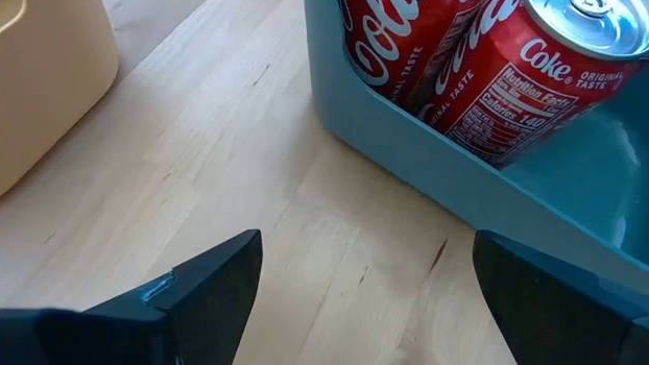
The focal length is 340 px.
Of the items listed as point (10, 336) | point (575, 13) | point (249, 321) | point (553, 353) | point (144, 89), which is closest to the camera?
point (10, 336)

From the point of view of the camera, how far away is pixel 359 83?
154 millimetres

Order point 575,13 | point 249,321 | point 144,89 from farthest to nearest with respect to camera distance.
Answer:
point 144,89
point 249,321
point 575,13

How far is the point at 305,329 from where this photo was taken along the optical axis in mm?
184

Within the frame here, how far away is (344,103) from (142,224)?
13.3 cm

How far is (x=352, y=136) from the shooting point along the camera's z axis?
0.659 feet

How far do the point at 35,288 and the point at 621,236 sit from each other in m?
0.355

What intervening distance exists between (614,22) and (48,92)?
0.253 m

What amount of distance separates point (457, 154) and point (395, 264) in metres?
0.083

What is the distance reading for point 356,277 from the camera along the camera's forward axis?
0.199 m

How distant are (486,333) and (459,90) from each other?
0.143 metres

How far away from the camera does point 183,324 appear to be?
65 millimetres

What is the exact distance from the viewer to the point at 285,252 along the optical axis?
198mm

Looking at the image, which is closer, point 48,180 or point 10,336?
point 10,336

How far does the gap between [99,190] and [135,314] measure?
0.170 metres

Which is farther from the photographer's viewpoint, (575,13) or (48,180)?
(48,180)

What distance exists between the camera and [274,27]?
26.1 cm

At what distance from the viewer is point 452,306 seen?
201 mm

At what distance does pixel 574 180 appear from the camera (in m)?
0.240

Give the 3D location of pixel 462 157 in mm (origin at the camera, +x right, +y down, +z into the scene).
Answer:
(62, -11, 152)

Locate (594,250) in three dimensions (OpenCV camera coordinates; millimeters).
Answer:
(121, 31, 149)

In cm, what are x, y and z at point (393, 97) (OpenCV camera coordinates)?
(3.7, -4.5, 17.8)
